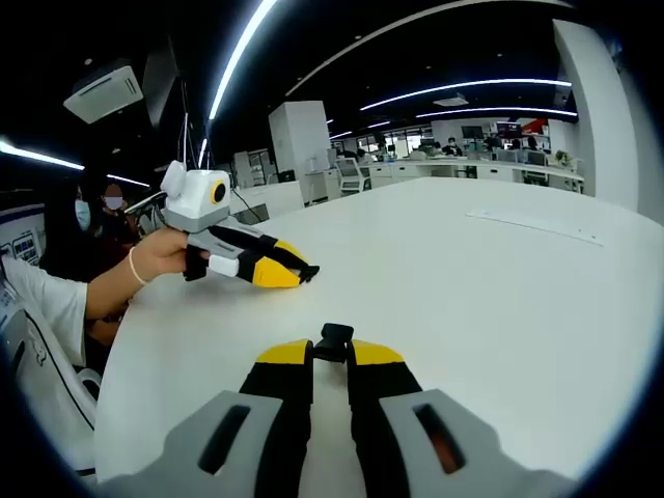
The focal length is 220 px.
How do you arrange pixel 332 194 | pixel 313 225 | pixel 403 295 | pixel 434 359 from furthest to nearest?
pixel 332 194, pixel 313 225, pixel 403 295, pixel 434 359

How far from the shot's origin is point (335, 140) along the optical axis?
5.398m

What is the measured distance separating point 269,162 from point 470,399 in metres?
5.821

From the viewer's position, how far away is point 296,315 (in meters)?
0.200

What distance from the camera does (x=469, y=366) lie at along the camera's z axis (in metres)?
0.110

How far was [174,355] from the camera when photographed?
0.492ft

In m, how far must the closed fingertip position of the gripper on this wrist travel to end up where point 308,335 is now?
0.058

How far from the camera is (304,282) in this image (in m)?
0.255

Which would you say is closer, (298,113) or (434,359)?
(434,359)

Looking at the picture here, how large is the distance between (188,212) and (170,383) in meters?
0.176

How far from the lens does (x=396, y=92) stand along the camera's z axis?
13.514 ft

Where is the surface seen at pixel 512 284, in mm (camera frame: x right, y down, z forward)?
(186, 40, 166)

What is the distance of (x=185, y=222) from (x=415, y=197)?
537 millimetres

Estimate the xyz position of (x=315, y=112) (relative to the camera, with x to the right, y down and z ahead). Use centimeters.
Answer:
(-36.4, -310.0, 435.9)

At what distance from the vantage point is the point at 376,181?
2959 millimetres

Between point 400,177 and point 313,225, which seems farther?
point 400,177

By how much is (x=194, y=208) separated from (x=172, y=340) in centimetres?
14.7

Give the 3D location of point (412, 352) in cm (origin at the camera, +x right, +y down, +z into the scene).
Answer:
(5.9, 7.7, 13.8)

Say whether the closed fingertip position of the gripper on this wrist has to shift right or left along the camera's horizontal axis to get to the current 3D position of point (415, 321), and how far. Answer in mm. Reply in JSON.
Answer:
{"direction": "right", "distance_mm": 59}

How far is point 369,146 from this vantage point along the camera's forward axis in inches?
206.79

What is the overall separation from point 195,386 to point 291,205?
2035 millimetres

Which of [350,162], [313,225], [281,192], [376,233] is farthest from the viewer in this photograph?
[350,162]

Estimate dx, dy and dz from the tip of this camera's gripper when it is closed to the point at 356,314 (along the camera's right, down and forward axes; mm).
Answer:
(11, 6, 62)

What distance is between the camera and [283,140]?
4.439 m

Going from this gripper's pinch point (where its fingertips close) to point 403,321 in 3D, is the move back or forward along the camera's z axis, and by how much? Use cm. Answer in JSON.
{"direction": "forward", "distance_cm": 4.2}

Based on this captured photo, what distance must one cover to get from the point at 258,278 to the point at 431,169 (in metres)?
2.963

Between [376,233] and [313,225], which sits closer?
[376,233]
